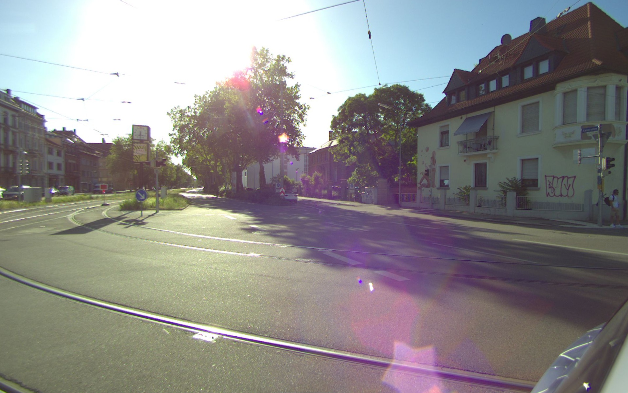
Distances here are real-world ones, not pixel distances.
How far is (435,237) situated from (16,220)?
53.4ft

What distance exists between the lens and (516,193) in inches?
741

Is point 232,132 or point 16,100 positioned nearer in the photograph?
point 232,132

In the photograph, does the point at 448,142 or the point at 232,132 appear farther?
the point at 232,132

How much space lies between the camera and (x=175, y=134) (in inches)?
2736

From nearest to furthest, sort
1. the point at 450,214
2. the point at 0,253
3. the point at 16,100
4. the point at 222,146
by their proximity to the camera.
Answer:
the point at 0,253 < the point at 450,214 < the point at 222,146 < the point at 16,100

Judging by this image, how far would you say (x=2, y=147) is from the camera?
171ft

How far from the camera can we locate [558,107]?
18396 millimetres

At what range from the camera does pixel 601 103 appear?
54.5ft

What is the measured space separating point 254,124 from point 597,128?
1363 inches

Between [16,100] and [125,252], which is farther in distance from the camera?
[16,100]

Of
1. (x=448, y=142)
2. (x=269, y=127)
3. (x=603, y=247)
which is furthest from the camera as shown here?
(x=269, y=127)

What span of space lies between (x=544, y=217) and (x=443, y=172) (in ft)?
35.9

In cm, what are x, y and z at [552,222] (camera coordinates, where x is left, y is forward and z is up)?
(-1140, 1524, -136)

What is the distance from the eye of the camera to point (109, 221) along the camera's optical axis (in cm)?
1325

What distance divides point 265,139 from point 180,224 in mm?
27102

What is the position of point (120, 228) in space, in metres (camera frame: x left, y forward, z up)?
(6.57, 11.25, -1.18)

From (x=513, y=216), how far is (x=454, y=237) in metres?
10.1

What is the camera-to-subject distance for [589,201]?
16.9 meters

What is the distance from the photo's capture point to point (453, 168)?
26.3m

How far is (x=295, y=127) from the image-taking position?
119 feet

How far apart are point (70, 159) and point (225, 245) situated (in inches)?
3626

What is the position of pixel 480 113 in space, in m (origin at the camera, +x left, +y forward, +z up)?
(-12.33, 23.37, 5.46)
